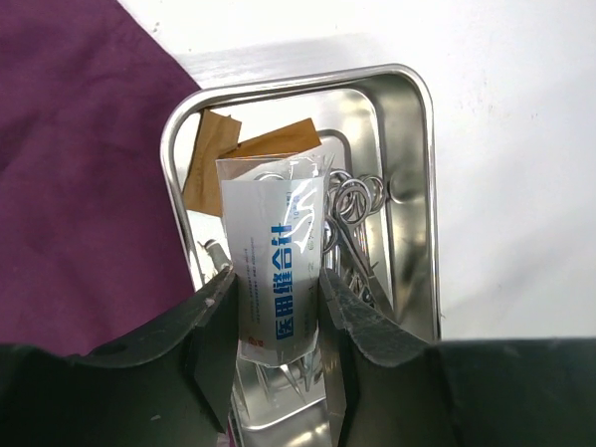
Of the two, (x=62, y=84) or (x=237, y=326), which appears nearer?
(x=237, y=326)

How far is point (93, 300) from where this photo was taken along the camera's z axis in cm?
20.4

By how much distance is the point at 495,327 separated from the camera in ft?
1.27

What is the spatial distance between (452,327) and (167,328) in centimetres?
32.7

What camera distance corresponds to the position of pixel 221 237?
0.762 ft

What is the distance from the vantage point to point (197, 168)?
0.707 ft

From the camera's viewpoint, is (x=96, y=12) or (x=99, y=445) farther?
(x=96, y=12)

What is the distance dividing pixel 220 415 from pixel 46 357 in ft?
0.26

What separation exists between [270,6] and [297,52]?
0.093 ft

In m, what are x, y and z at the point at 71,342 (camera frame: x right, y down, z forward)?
(-0.121, 0.064, 0.203)

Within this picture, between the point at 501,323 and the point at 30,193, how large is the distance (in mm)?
412

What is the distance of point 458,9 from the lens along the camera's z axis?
283mm

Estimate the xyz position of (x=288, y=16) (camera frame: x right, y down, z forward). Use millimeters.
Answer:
(-6, -119, 225)

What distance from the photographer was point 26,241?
18.5cm

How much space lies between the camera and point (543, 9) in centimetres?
32.6

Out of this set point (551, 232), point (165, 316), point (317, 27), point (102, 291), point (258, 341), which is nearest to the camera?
point (165, 316)

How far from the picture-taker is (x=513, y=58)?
32.1 cm

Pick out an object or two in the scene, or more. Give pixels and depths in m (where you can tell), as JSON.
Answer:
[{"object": "steel tray", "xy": [418, 215], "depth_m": 0.257}, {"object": "blue-printed clear packet", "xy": [272, 250]}]
